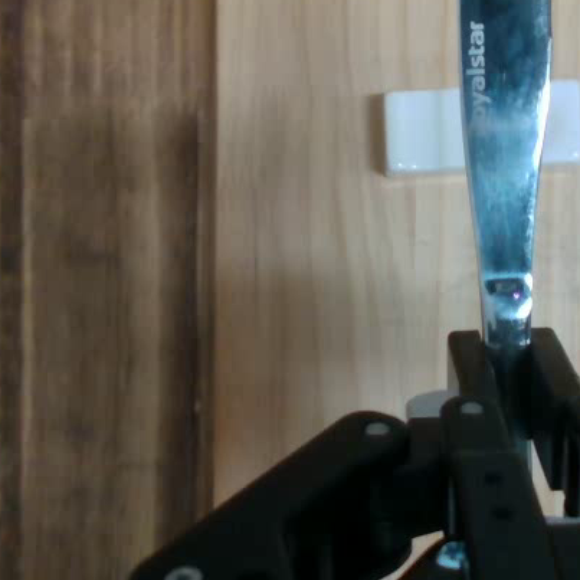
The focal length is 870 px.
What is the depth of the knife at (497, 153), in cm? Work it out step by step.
Real span ≈ 1.5 cm
Endpoints: (466, 154), (539, 152)
Span in the image = √((539 - 466)² + (154 - 152)²) = 73 px
Depth = focal length · real span / span in the image = 870 · 1.5 / 73 = 17.9 cm
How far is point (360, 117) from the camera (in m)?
0.339
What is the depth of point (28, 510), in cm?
23.7
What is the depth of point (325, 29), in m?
0.339
